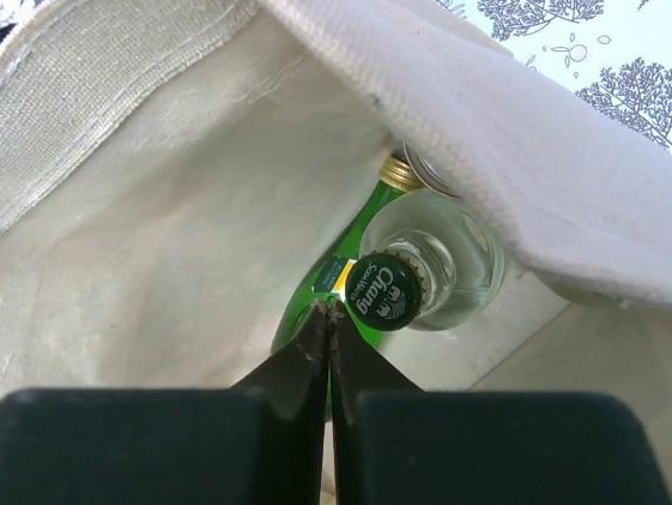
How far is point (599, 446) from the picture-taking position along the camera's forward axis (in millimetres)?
32

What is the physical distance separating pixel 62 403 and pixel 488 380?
0.996 ft

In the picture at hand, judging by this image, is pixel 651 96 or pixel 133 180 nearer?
pixel 133 180

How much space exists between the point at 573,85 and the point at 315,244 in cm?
17.7

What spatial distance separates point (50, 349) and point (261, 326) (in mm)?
167

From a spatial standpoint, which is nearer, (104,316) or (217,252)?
(104,316)

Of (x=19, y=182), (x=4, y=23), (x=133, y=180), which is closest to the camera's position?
(x=19, y=182)

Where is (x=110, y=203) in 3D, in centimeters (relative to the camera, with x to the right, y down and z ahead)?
(-7.2, -1.6, 14.9)

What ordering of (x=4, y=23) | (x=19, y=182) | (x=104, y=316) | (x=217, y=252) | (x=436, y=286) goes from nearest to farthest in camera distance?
(x=19, y=182)
(x=436, y=286)
(x=104, y=316)
(x=217, y=252)
(x=4, y=23)

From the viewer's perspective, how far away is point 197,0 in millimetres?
80

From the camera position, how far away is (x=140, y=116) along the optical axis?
0.364 ft

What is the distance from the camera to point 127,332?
224 mm

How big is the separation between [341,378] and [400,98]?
0.049 m

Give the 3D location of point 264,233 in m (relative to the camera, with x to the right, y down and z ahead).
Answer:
(-0.040, -0.011, 0.262)

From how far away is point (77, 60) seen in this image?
0.292 feet

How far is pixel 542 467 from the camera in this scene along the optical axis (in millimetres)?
31

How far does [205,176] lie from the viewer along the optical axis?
0.576ft

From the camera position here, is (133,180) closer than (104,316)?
Yes

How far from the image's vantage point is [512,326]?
301 millimetres

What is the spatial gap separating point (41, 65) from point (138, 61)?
1.7 cm

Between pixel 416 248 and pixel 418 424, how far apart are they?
0.139 metres

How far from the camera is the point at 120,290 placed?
20.4cm

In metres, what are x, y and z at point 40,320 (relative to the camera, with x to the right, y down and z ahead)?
(-0.112, 0.026, 0.175)
